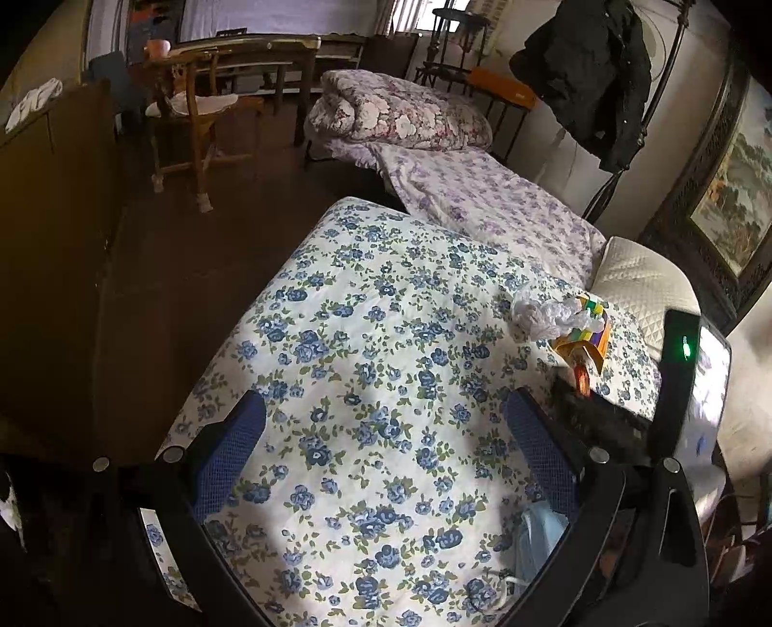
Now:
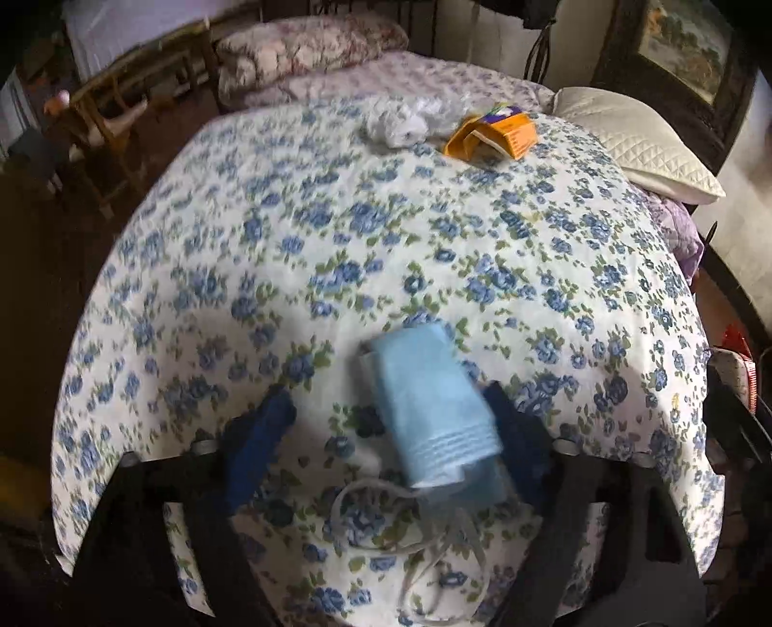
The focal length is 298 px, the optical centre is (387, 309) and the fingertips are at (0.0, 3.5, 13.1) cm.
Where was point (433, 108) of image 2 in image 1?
[564, 317]
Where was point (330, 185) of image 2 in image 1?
[484, 361]
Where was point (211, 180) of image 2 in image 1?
[373, 295]
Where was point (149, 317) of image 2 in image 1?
[320, 434]
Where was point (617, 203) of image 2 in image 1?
[642, 403]
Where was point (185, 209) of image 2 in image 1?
[348, 319]
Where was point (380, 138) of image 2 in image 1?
[519, 323]
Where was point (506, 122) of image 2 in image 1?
[602, 340]
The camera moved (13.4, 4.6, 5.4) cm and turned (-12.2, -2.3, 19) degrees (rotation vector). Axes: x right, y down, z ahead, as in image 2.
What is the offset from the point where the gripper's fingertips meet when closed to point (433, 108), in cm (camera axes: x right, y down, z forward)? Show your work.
In image 1: (564, 317)
Lens distortion: too large to triangulate
Depth by eye ≈ 18.3 cm
Right of the camera ≈ 3.4 cm
Down from the camera ≈ -14.9 cm
Offset = (right, down, depth) − fingertips = (3.4, -14.9, 18.3) − (0.0, 3.5, 13.1) = (3.4, -18.4, 5.2) cm
Would closing now pinch that exact spot? no
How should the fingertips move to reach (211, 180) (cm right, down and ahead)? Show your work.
In image 1: (373, 295)
Lens distortion: too large to triangulate
Depth by eye ≈ 20.3 cm
Right of the camera ≈ -14.9 cm
Down from the camera ≈ -10.9 cm
Offset = (right, down, depth) − fingertips = (-14.9, -10.9, 20.3) − (0.0, 3.5, 13.1) = (-14.9, -14.4, 7.2) cm
Would closing now pinch that exact spot? no
